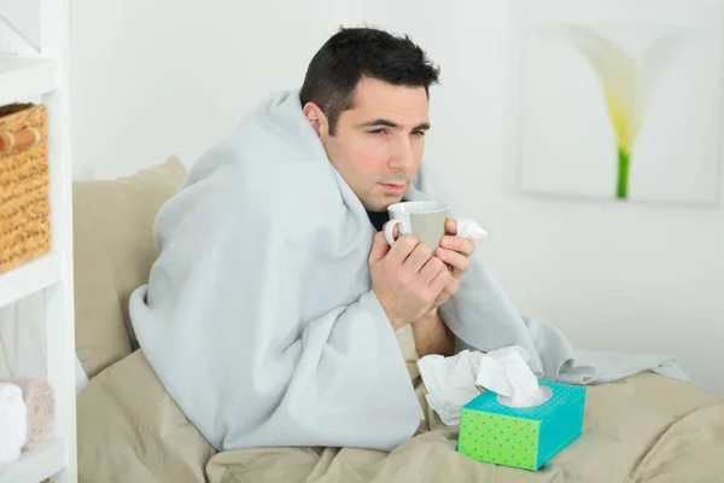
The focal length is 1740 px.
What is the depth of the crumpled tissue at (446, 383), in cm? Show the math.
Opposite edges: (450, 356), (450, 425)
True span: about 10.6 cm
Span in pixels = 425 - 356 = 69 px
Depth = focal length * true span / span in pixels = 1740 * 10.6 / 69 = 267.3 cm
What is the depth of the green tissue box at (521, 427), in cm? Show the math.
Opposite edges: (459, 425), (582, 425)
True span: about 17.3 cm
Span in pixels = 582 - 459 = 123 px
Depth = focal length * true span / span in pixels = 1740 * 17.3 / 123 = 244.7 cm
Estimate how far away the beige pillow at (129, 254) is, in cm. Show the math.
Opposite edges: (94, 180), (93, 377)
True span: about 31.2 cm
Span in pixels = sqrt((94 - 93)^2 + (377 - 180)^2) = 197 px
Depth = focal length * true span / span in pixels = 1740 * 31.2 / 197 = 275.6 cm
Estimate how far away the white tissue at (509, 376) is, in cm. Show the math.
Opposite edges: (482, 356), (549, 397)
True span: about 11.5 cm
Span in pixels = sqrt((549 - 482)^2 + (397 - 356)^2) = 79 px
Depth = focal length * true span / span in pixels = 1740 * 11.5 / 79 = 253.3 cm
